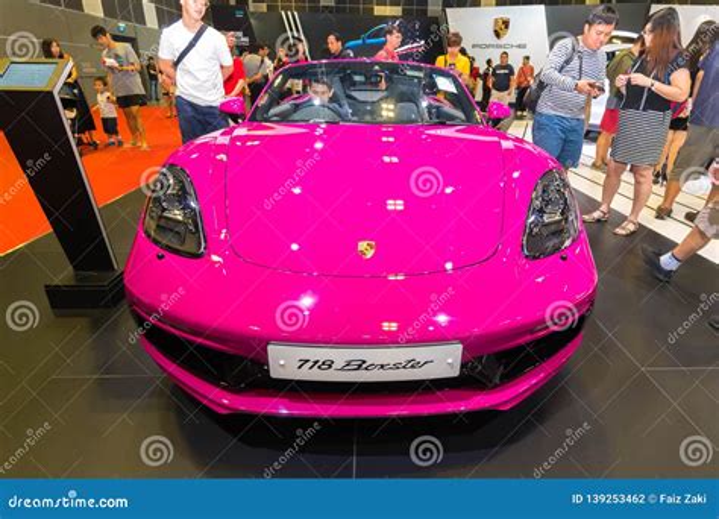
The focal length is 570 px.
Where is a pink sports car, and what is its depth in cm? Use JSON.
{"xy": [358, 251], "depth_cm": 210.8}
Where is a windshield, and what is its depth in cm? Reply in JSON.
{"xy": [366, 94], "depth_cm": 336.0}
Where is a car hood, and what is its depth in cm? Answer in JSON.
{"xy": [363, 196], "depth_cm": 232.6}
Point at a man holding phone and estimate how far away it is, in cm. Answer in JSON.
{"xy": [572, 87], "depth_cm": 402.1}
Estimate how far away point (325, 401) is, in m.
2.00
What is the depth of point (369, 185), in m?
2.38
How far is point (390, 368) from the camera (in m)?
1.93
